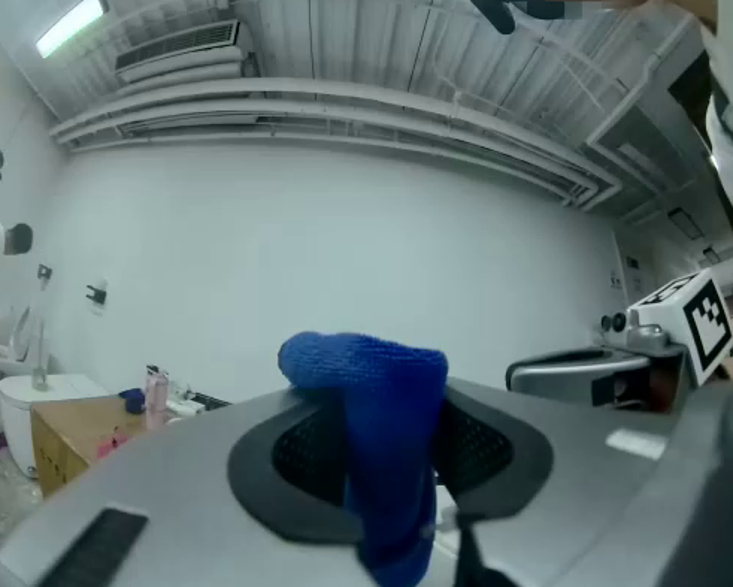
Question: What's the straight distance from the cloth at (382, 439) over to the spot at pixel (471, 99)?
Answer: ~77.6in.

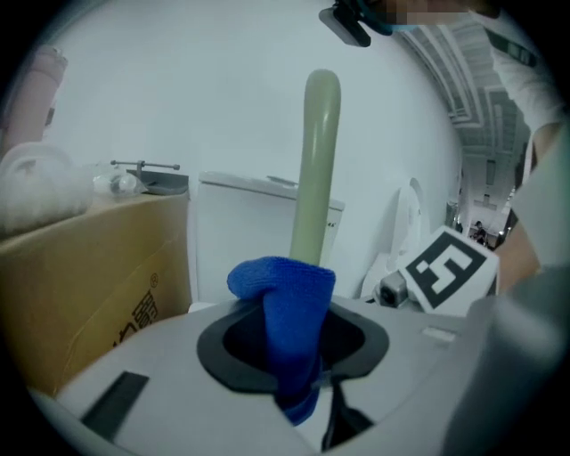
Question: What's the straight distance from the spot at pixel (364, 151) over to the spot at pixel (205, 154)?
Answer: ~27.3in.

